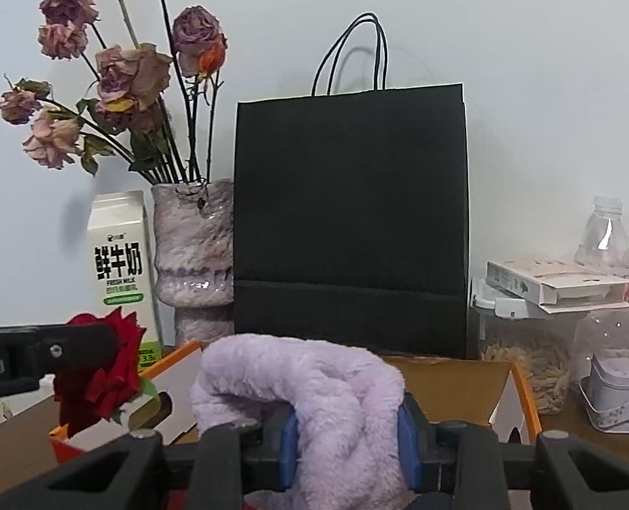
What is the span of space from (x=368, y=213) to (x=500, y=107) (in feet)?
0.701

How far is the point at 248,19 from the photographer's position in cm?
59.6

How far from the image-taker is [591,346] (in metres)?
0.420

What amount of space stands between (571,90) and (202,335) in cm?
53.3

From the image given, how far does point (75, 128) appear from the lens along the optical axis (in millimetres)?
485

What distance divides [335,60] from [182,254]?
0.971 feet

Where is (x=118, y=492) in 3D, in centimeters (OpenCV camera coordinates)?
(-3.3, 3.8, 6.5)

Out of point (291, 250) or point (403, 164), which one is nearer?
point (403, 164)

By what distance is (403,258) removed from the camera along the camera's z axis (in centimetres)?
44.7

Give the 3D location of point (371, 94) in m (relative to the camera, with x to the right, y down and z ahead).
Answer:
(0.055, -0.160, 0.444)

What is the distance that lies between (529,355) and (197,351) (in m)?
0.342

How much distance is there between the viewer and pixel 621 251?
441 millimetres

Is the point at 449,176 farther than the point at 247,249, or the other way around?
the point at 247,249

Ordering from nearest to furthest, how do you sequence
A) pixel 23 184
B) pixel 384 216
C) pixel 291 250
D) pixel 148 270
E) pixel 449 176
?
pixel 449 176, pixel 384 216, pixel 291 250, pixel 148 270, pixel 23 184

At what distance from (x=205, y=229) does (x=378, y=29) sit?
30.5 centimetres

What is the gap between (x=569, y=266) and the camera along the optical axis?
0.434 metres

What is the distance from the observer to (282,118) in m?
0.487

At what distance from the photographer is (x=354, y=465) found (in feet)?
0.366

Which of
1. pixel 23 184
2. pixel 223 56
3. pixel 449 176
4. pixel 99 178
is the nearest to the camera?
pixel 223 56

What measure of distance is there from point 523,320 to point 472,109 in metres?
0.255

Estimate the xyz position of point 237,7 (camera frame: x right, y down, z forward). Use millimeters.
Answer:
(-115, -357, 599)

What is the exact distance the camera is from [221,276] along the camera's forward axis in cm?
53.8

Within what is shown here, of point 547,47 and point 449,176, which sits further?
point 547,47
